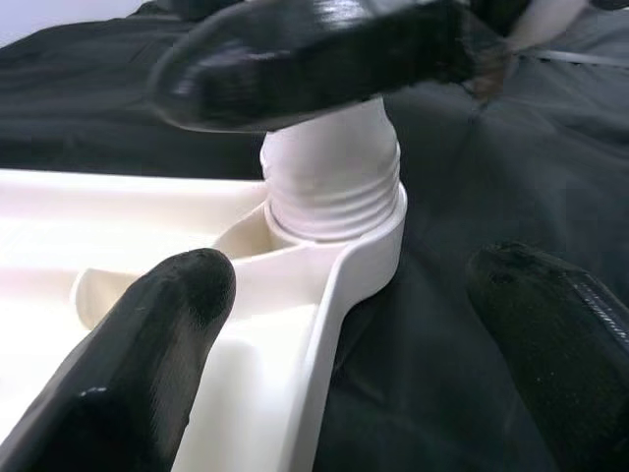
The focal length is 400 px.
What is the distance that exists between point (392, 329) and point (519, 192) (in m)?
0.128

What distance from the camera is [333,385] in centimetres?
16.8

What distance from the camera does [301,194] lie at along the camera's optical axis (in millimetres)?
153

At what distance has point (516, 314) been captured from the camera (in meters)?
0.081

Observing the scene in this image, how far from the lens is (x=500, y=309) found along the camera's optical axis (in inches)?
3.41

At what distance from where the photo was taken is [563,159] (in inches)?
10.38

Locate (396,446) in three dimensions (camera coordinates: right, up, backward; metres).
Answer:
(0.029, -0.078, -0.149)

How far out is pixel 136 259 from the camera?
0.209 meters

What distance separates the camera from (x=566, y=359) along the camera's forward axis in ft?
0.222

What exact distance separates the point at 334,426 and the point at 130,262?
13.0 cm

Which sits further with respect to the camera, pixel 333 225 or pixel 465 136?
pixel 465 136

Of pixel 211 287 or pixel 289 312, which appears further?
pixel 289 312

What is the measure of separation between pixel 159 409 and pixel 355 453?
0.355 ft

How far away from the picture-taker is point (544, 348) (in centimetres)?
7.3

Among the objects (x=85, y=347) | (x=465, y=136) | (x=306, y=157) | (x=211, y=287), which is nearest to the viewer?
(x=85, y=347)

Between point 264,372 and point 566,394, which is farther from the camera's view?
point 264,372

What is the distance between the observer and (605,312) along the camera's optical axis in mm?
65

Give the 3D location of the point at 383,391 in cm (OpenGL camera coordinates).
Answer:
(2.7, -6.4, -16.5)

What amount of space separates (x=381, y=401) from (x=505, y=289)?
0.097 metres

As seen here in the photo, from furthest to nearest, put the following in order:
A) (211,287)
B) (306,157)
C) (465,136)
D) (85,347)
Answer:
(465,136) > (306,157) > (211,287) > (85,347)

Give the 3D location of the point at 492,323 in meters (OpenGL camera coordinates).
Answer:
(0.040, -0.020, -0.091)

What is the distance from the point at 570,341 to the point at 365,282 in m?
0.110
